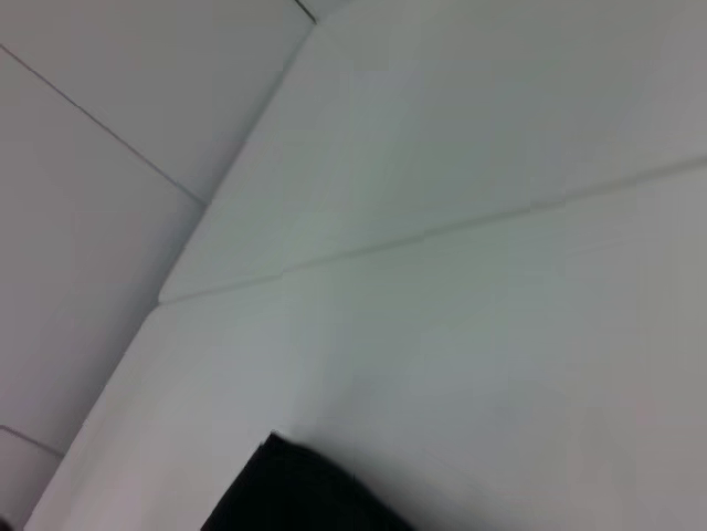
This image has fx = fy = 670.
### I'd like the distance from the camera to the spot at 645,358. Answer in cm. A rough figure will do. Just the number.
33

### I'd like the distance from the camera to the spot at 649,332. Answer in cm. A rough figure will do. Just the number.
33

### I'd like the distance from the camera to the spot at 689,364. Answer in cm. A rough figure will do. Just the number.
31

